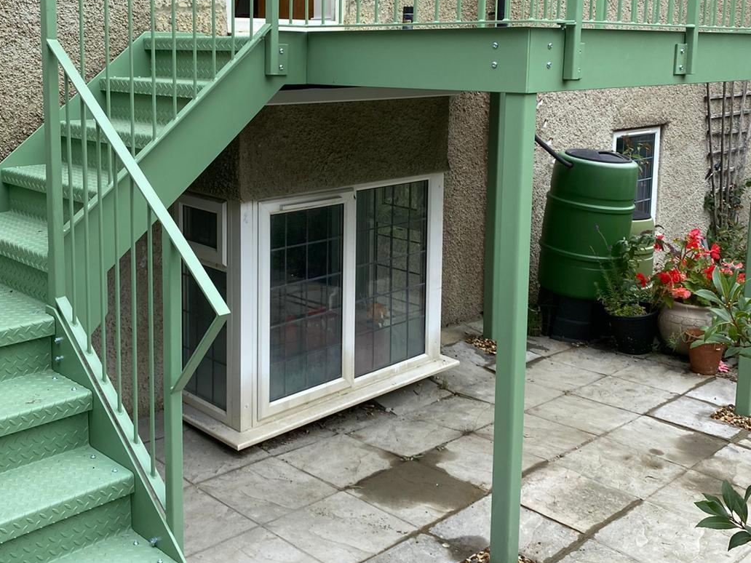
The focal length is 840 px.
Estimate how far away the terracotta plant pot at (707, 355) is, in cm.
526.2
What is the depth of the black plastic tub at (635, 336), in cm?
564.1
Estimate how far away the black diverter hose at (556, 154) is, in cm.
575.0
